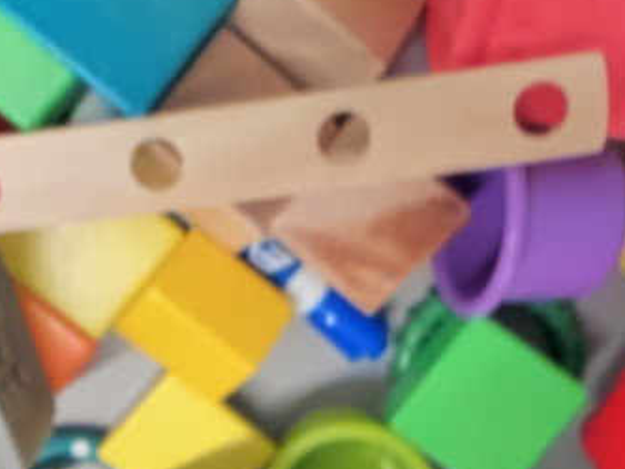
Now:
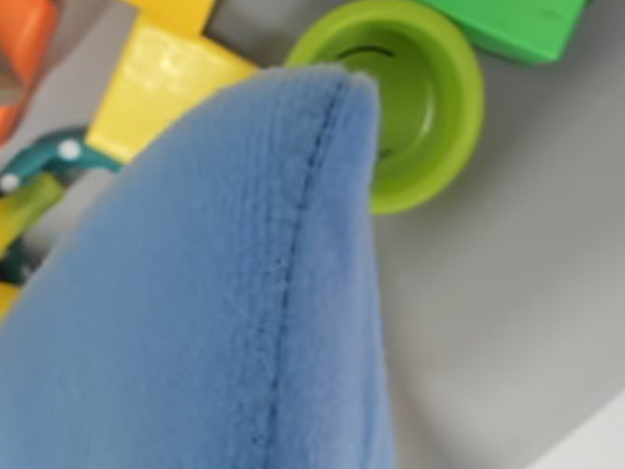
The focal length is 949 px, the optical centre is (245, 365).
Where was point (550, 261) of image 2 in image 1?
out of view
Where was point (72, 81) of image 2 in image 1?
[96, 390]
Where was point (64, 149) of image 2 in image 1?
[76, 447]
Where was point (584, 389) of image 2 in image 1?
out of view
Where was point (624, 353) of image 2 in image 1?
out of view
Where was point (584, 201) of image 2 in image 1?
out of view
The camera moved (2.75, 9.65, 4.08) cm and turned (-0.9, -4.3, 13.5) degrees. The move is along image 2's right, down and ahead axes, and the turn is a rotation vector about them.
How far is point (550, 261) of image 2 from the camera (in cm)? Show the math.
Match in image 1: out of view, so can't triangulate
Estimated depth ≈ 25.3 cm
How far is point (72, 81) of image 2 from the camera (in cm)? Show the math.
Match in image 1: (96, 390)
Lens distortion: small
Without the rotation = (96, 390) rotated by (0.9, 4.3, -13.5) degrees = (176, 401)
Parallax in y = 401 - 81 = 320 px
Pixels from centre = 401 - 365 = 36 px
Depth = (focal length · move down - pixels from centre · move ahead) / parallax = (949 · 9.65 - 36 · 4.08) / 320 = (9157.85 - 146.88) / 320 = 9010.97 / 320 = 28.2 cm
